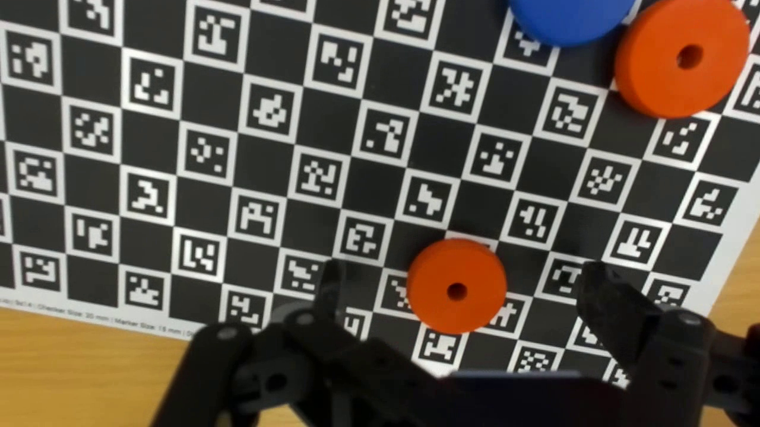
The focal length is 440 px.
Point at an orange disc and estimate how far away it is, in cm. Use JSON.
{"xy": [456, 312], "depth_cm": 16.0}
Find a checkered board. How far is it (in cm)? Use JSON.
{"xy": [332, 125], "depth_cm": 15.0}
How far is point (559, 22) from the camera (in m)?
0.129
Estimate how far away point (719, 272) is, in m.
0.165
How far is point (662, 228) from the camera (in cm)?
16.0
